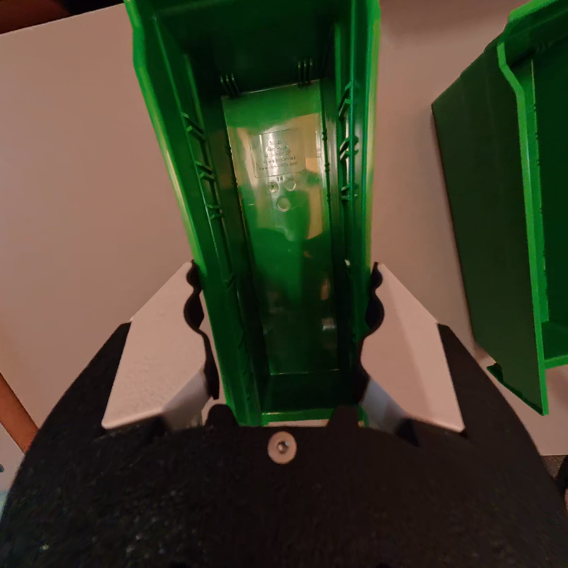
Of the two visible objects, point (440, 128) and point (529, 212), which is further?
point (440, 128)

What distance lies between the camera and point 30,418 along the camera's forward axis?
38.8 cm

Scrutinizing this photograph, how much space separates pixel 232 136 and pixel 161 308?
0.149 meters

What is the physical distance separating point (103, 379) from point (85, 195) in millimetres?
280

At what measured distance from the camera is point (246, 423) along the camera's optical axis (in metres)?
0.178

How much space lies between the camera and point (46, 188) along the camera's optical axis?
25.7cm

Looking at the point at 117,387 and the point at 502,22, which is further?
the point at 502,22

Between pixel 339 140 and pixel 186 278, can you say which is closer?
pixel 186 278

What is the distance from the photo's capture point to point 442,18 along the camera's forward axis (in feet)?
0.633

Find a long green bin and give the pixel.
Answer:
[277,154]

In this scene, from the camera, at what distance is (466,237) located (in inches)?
8.91

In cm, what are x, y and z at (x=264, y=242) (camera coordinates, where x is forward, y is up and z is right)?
(20.1, 3.5, -1.7)

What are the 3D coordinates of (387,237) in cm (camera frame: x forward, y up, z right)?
(25.6, 5.0, 11.1)

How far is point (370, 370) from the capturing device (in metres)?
0.071

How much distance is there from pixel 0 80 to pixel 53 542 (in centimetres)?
37.7

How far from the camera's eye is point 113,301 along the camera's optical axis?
0.990 feet

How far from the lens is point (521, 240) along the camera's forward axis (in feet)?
0.518

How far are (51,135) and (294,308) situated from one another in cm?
29.9
